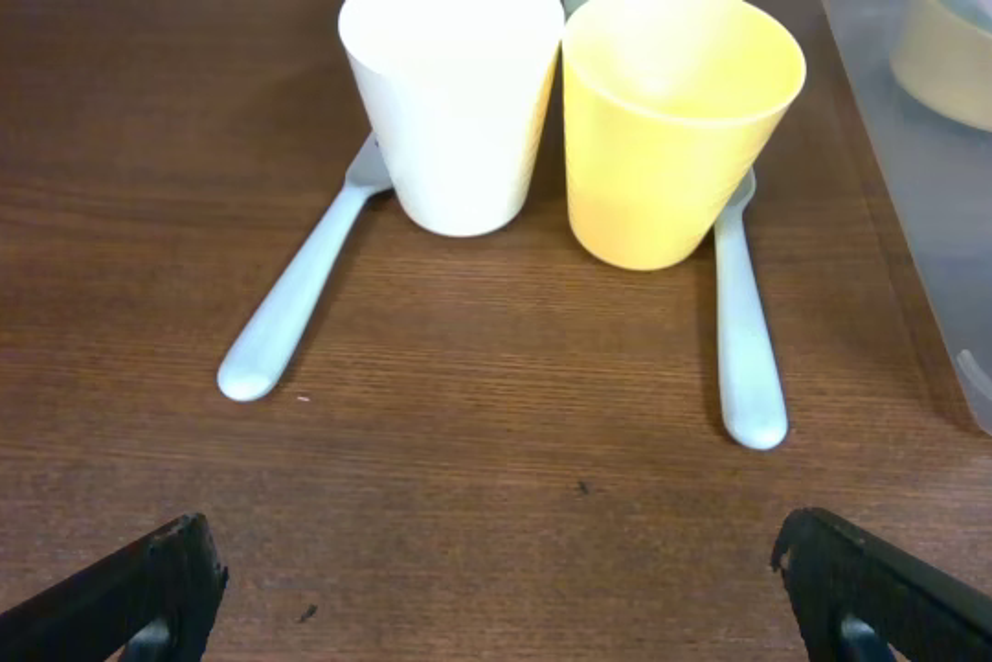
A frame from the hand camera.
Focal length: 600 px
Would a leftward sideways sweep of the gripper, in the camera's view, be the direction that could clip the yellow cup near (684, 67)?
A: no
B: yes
A
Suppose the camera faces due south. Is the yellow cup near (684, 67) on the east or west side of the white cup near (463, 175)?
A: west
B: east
A
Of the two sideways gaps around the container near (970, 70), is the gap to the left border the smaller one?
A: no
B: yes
A
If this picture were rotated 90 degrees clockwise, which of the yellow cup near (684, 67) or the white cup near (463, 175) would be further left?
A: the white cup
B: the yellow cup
A
